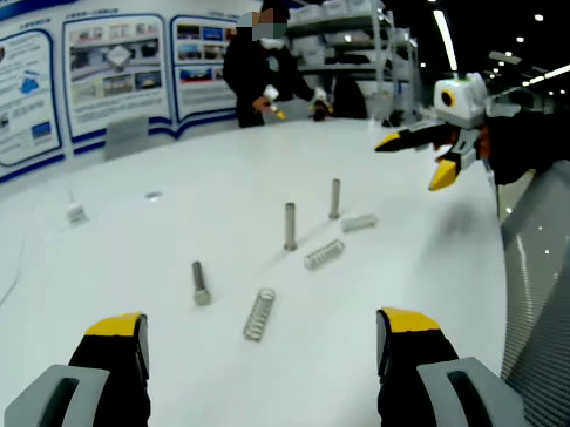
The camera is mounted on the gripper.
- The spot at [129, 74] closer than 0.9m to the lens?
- no
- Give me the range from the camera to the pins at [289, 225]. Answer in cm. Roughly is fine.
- 28cm
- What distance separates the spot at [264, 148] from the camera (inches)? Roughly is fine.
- 32in
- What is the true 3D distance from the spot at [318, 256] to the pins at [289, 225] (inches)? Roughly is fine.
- 2in
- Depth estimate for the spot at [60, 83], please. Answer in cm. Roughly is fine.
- 110cm
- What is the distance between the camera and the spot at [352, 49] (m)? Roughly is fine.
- 3.61m
